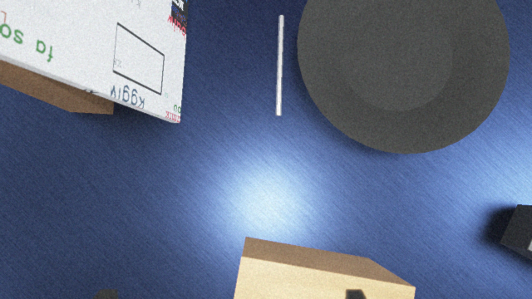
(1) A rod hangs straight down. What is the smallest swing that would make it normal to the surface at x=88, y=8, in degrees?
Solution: 75°.
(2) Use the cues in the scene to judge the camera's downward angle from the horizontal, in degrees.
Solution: 84°.
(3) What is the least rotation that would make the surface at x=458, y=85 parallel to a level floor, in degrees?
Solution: 27°.
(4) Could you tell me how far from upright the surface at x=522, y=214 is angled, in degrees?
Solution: 0°.
